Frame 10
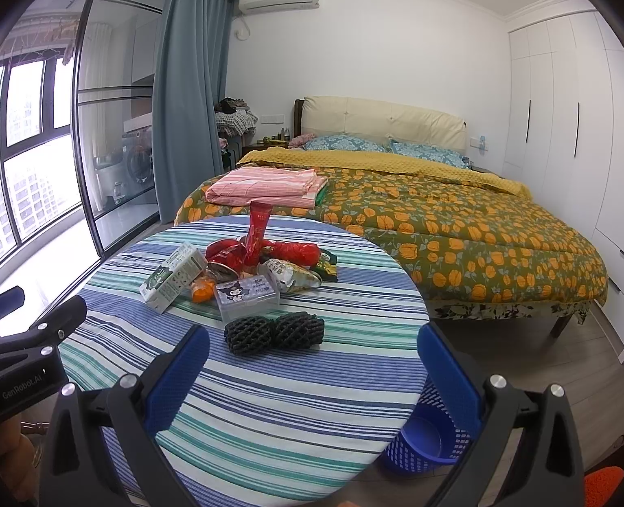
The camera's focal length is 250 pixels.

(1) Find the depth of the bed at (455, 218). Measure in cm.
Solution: ~69 cm
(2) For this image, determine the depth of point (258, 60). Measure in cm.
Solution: ~205 cm
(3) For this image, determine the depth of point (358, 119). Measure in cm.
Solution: ~209 cm
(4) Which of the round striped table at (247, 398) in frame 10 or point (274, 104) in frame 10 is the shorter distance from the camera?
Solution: the round striped table at (247, 398) in frame 10
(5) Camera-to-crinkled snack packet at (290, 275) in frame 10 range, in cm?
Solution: ~37 cm
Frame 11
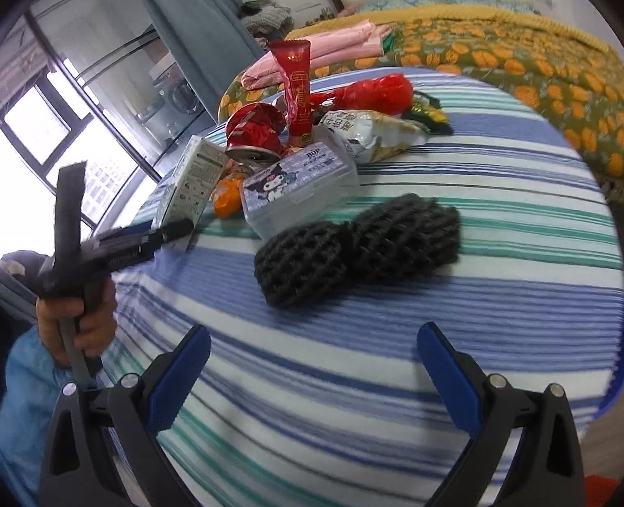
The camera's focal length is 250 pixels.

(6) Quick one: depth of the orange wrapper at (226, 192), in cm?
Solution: ~21 cm
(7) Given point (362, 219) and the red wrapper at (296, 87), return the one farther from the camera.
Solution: the red wrapper at (296, 87)
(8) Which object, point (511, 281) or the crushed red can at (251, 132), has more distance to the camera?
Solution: the crushed red can at (251, 132)
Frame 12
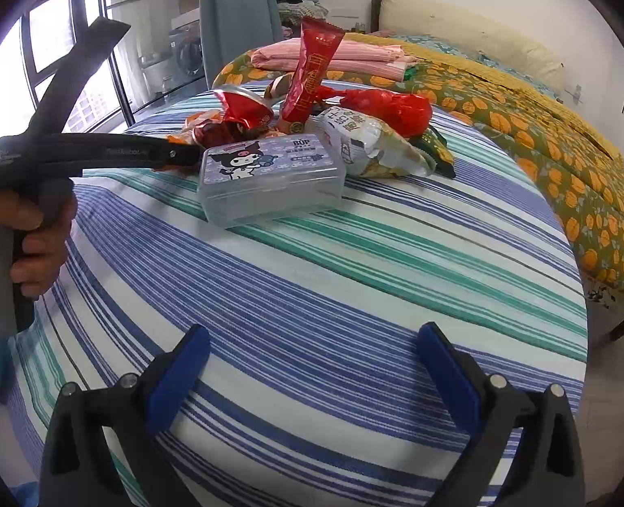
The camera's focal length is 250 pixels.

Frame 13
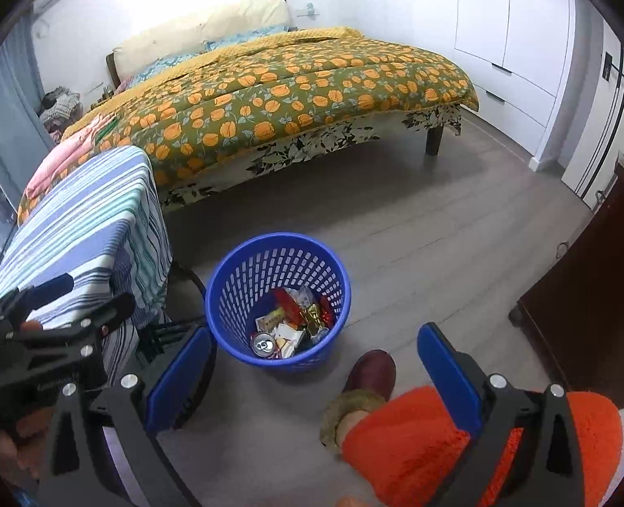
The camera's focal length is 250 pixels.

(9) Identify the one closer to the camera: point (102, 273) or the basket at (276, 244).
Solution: point (102, 273)
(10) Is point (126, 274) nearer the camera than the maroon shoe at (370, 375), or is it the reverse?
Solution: point (126, 274)
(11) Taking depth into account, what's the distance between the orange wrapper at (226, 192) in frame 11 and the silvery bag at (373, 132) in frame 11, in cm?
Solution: ~13 cm
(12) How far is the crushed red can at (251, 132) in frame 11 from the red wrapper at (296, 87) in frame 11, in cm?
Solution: ~7 cm
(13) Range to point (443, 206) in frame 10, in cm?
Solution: ~79 cm
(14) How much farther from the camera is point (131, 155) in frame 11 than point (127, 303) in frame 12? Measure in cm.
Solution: 105 cm
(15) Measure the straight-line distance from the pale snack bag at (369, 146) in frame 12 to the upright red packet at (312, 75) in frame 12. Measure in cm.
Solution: ~10 cm
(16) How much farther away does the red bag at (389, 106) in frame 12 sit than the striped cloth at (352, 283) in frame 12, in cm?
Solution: ~4 cm
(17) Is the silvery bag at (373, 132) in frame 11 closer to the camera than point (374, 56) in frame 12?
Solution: yep
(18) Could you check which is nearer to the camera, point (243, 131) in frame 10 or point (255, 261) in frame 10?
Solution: point (255, 261) in frame 10
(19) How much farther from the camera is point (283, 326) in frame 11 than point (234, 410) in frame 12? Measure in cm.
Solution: 6 cm
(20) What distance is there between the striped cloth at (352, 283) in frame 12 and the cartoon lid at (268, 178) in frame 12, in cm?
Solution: ~8 cm
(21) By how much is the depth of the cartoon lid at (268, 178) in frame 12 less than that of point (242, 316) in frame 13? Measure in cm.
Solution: 40 cm
